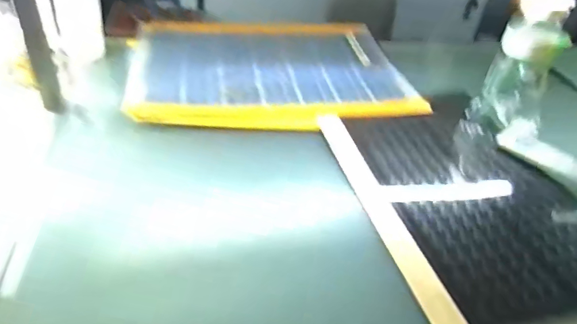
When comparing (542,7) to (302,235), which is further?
(542,7)

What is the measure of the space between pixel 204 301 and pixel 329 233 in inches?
7.43

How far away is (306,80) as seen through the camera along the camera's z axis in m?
0.90

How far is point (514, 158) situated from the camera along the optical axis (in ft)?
2.65

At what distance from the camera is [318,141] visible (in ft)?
2.46

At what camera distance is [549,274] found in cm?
57.4

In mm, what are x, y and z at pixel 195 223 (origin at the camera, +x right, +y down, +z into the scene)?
(-143, 94, 663)

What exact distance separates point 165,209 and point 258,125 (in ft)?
0.71

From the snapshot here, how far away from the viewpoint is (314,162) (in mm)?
720

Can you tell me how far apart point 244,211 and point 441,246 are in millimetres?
296

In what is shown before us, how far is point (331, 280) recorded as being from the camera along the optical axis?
53.8cm

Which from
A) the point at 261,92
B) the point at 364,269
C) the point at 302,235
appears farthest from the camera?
the point at 261,92

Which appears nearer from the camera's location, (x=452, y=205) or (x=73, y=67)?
(x=452, y=205)

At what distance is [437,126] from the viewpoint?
827 millimetres

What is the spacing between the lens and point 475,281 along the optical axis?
547 mm

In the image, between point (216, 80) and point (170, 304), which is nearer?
point (170, 304)

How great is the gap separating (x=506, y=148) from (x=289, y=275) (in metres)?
0.52

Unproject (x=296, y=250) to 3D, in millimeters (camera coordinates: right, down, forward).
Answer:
(11, 120, 588)

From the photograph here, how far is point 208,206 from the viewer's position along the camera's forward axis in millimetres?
697

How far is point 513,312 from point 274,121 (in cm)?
46.5

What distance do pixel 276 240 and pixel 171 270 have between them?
5.87 inches

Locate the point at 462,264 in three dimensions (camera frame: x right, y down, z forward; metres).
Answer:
(0.229, 0.135, 0.570)

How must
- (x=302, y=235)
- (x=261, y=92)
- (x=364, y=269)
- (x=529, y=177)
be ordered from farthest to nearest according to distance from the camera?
(x=261, y=92)
(x=529, y=177)
(x=302, y=235)
(x=364, y=269)
